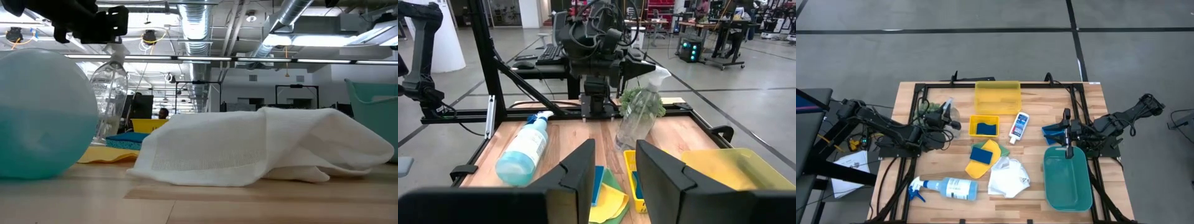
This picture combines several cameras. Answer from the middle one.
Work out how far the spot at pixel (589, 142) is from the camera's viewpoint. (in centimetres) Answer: 10.1
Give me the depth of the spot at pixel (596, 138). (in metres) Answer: 0.665
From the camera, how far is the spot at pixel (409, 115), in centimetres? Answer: 256.5
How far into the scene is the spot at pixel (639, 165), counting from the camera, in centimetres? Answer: 9.6
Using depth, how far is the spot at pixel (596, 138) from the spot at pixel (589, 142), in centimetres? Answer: 56.9
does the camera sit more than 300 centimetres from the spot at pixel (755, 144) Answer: No.
